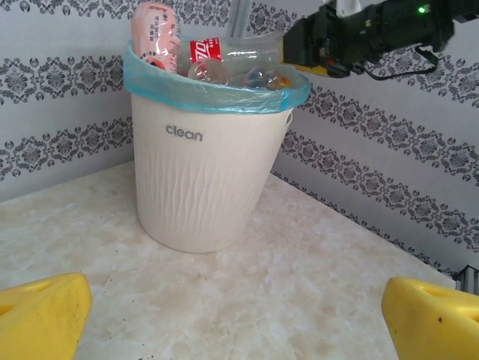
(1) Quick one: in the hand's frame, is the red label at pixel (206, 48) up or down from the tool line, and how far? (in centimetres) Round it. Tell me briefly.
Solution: Move the gripper 6 centimetres up.
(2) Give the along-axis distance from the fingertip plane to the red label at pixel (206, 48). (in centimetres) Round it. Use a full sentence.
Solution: In the pointing direction, the distance still to close between the jaws and the red label at pixel (206, 48) is 42 centimetres.
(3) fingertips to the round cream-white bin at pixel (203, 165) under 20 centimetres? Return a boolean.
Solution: False
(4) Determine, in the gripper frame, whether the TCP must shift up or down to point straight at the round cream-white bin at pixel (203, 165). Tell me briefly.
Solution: It's down.
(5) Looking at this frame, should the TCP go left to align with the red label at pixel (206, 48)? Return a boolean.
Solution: True
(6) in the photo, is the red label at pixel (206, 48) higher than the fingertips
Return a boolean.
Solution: True.
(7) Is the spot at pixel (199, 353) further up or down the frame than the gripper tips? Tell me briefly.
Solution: In the frame, the spot at pixel (199, 353) appears further down.
